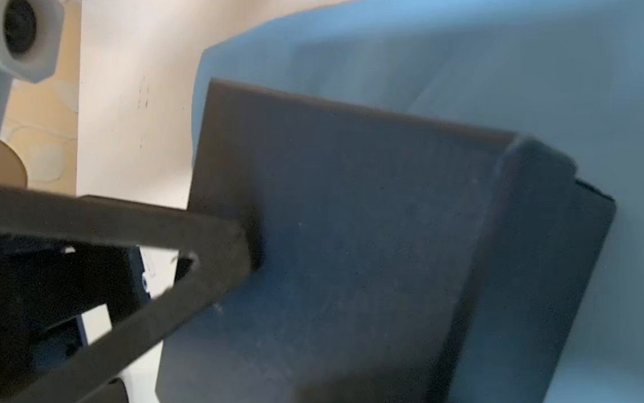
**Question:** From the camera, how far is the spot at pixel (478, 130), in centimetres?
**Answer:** The camera is 6.7 centimetres from the spot at pixel (478, 130).

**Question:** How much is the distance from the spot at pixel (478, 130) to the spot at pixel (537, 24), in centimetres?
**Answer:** roughly 9.1 centimetres

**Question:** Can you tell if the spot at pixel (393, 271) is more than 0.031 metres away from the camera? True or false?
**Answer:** True

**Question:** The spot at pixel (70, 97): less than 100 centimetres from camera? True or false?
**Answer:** True

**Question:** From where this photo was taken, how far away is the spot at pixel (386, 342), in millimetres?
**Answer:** I'd say 74 millimetres.

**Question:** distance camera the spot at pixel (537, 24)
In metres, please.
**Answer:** It's roughly 0.129 metres from the lens.

